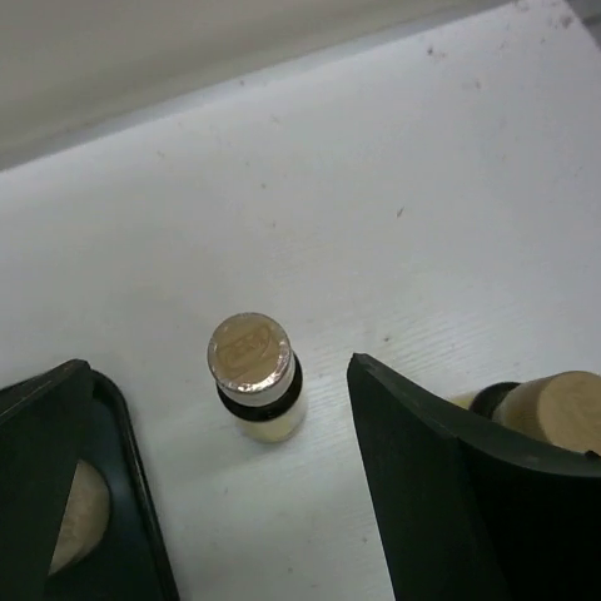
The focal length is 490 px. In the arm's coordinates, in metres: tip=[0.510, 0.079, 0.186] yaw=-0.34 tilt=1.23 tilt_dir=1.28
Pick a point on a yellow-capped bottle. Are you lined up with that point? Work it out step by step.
Yellow-capped bottle: pixel (256, 363)
Where the gripper would land if it went straight down: (224, 377)
Offset right in the image ≈ 0.010 m
Offset up in the image ≈ 0.004 m
Image right, in the arm's axes = (cos(yaw), sin(yaw)) = (cos(-0.34), sin(-0.34)) = (0.943, -0.333)
Image up, in the arm's axes = (-sin(yaw), cos(yaw)) = (0.333, 0.943)
Move = offset right * image right + offset up * image up = 0.010 * (0.943, -0.333) + 0.004 * (0.333, 0.943) = (0.011, 0.000) m
Target = tip + move = (0.510, 0.079) + (0.011, 0.000) = (0.521, 0.079) m
Length of the move = sqrt(0.011^2 + 0.000^2) = 0.011 m
Lined up (within 0.02 m)? 0.011 < 0.02, so yes
